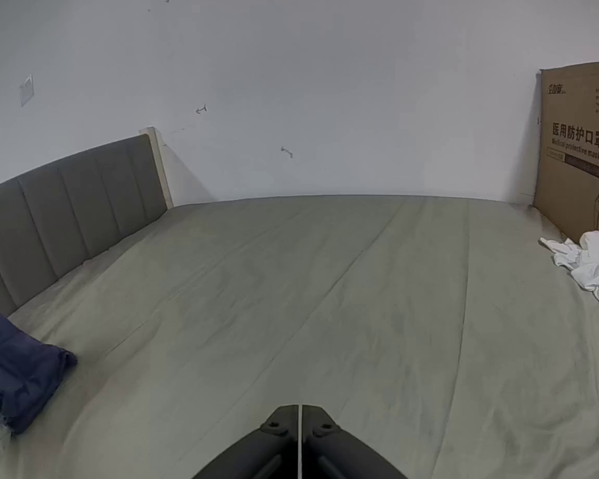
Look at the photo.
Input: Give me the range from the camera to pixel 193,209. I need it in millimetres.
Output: The depth is 1151 millimetres.
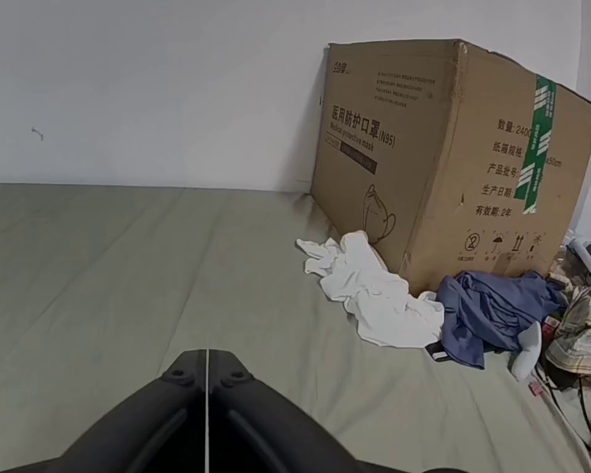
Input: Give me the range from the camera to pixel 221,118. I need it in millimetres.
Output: The depth is 1023 millimetres.
